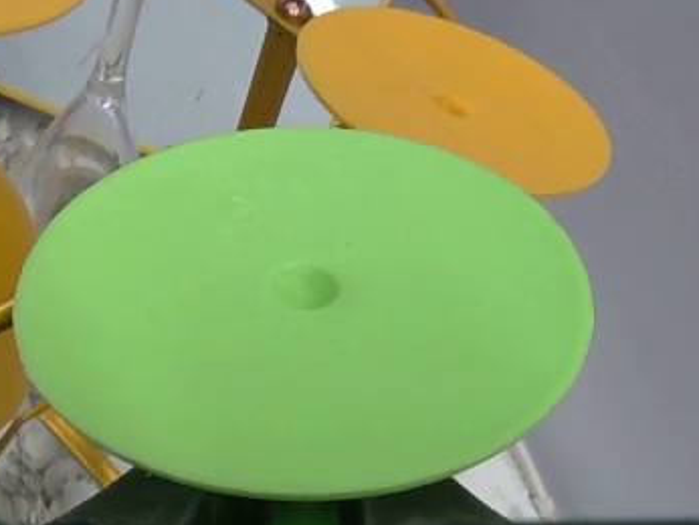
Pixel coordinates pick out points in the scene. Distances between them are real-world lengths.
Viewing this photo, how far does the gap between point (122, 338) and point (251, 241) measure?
0.024m

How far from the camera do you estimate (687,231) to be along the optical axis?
0.460m

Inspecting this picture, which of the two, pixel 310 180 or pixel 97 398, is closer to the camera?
pixel 97 398

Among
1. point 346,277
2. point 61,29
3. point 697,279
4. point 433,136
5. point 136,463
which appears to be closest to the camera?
point 136,463

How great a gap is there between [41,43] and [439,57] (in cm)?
47.1

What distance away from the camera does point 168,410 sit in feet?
0.281

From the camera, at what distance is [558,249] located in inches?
4.25

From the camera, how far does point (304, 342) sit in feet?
0.310

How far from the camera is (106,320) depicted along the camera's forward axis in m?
0.095

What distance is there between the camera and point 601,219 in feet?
1.703

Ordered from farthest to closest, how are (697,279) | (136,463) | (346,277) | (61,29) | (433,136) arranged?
1. (61,29)
2. (697,279)
3. (433,136)
4. (346,277)
5. (136,463)

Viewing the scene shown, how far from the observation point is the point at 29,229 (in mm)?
244

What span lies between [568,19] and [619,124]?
0.086m

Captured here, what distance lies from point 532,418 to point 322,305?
3.0 cm

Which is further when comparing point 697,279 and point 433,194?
point 697,279

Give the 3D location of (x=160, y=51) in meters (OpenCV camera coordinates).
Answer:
(-0.139, -0.155, 0.583)

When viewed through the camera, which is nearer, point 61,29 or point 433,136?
point 433,136

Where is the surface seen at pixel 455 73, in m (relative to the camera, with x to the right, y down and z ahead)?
(0.025, -0.044, 0.187)

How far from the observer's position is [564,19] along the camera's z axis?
0.539 m

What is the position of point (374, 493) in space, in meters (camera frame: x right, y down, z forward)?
(0.003, 0.024, 0.082)

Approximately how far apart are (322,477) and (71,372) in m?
0.031

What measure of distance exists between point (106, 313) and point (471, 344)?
0.044 meters

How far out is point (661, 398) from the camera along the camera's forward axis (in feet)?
1.578
